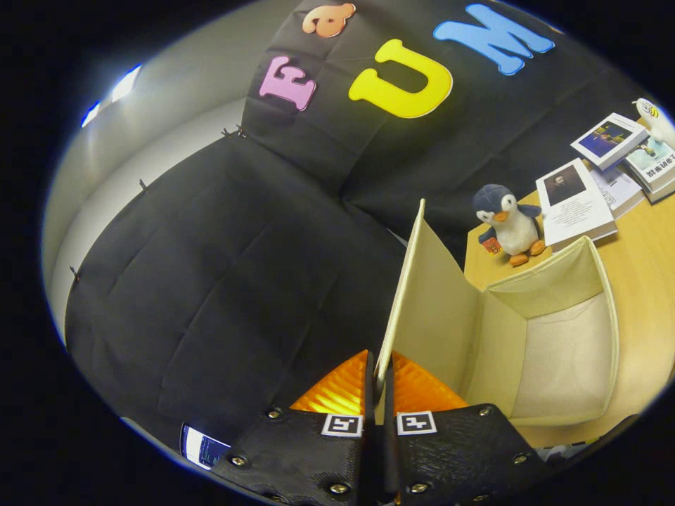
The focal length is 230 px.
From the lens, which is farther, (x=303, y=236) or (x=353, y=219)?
(x=353, y=219)

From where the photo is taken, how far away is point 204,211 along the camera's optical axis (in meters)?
0.798

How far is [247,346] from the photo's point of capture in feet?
2.128

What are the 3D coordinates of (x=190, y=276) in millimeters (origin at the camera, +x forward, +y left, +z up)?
(675, 514, -83)

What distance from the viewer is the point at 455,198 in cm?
80.5

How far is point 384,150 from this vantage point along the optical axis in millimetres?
806

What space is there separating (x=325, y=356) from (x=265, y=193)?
0.775 m

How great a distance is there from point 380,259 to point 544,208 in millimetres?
713

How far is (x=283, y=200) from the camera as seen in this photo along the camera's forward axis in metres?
0.953

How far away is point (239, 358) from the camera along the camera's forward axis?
618 mm

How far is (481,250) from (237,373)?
920 millimetres

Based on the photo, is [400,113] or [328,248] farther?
[328,248]

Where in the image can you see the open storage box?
(555, 344)

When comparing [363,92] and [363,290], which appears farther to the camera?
[363,290]

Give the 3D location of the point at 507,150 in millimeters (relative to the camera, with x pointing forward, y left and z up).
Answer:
(542, -541, 410)

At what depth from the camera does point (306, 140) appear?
3.060ft

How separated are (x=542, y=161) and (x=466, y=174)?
11.94 inches

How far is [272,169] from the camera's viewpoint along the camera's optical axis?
1006 mm
